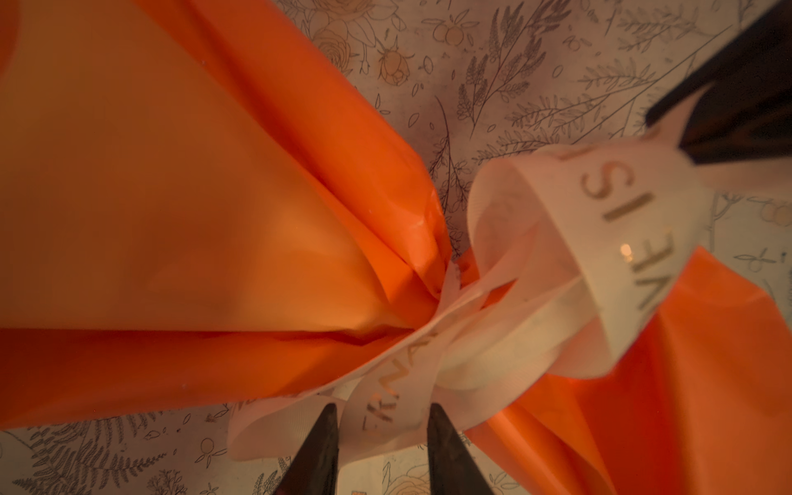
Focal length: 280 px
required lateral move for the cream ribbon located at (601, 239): Right.
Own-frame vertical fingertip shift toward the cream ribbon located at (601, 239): Up.
